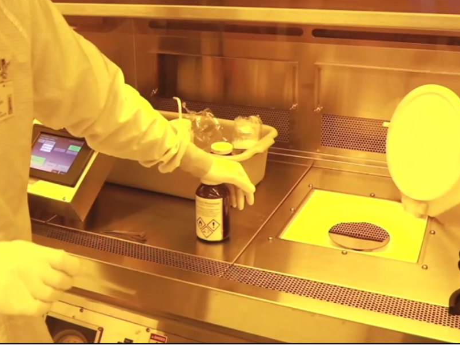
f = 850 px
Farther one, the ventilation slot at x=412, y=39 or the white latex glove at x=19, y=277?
the ventilation slot
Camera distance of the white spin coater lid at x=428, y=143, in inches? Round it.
roughly 68 inches
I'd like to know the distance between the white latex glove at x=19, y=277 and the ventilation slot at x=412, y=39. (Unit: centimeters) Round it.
roughly 107 centimeters
